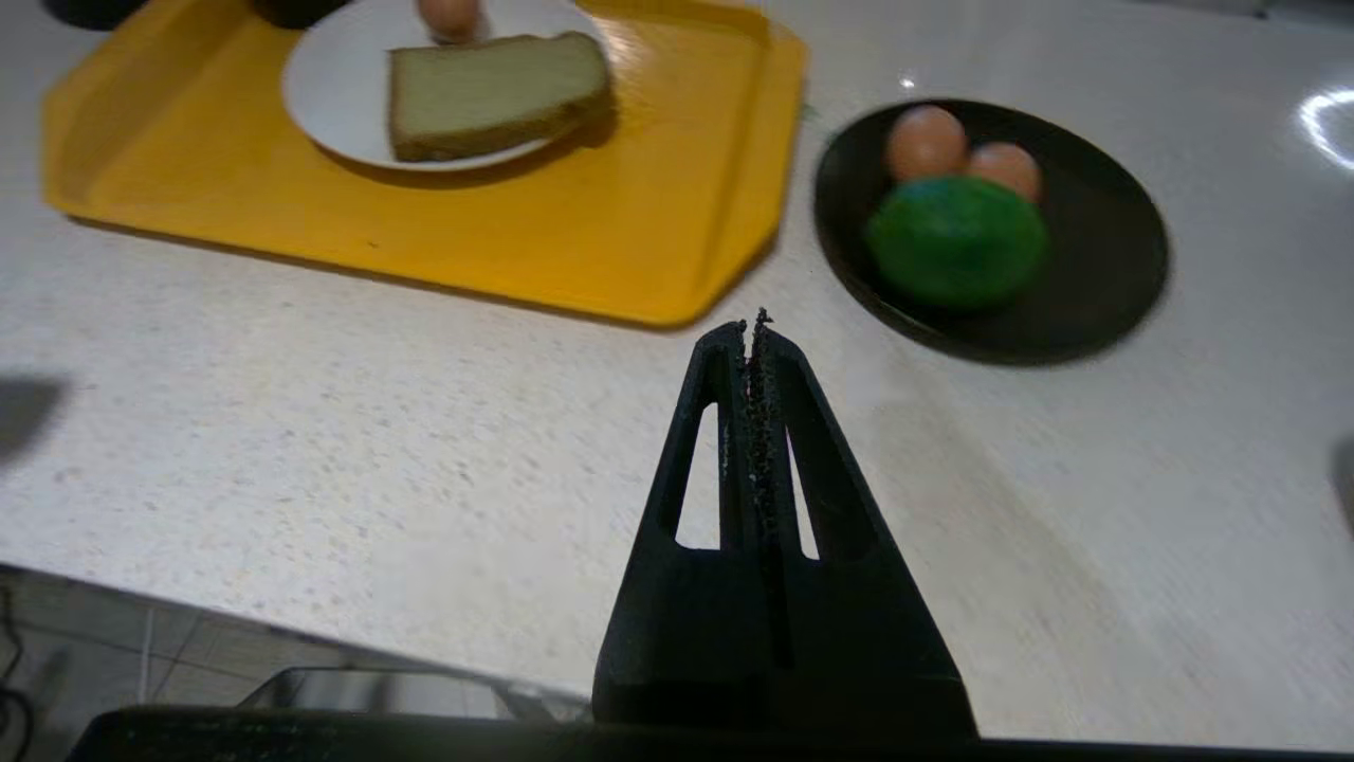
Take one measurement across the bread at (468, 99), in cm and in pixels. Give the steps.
Actual span ≈ 12.9 cm
Edge pixels: (389, 108), (612, 84)
Span in pixels = √((612 − 389)² + (108 − 84)²) = 224 px
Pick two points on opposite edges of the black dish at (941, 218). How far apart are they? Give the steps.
Actual span ≈ 19.7 cm
Edge pixels: (815, 176), (1161, 292)
Span in pixels = √((1161 − 815)² + (292 − 176)²) = 365 px
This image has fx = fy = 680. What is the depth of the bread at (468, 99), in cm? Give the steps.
Distance from the camera = focal length × actual span / span in pixels = 680 × 12.9 / 224 = 39.2 cm
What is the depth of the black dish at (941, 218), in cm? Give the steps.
Distance from the camera = focal length × actual span / span in pixels = 680 × 19.7 / 365 = 36.7 cm
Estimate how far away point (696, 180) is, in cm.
40.2
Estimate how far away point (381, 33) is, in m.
0.452
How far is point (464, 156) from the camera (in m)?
0.381
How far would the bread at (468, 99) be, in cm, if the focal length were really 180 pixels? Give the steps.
Distance from the camera = focal length × actual span / span in pixels = 180 × 12.9 / 224 = 10.4 cm
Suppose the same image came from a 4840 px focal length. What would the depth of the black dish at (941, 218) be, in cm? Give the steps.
Distance from the camera = focal length × actual span / span in pixels = 4840 × 19.7 / 365 = 261.2 cm
